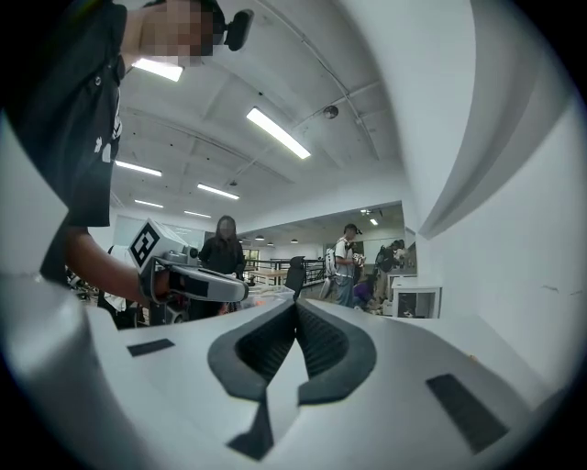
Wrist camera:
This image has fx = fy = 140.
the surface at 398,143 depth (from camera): 170cm
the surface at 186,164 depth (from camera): 327cm
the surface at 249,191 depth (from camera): 512cm
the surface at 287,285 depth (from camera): 172cm
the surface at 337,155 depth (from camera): 265cm
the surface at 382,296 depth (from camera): 274cm
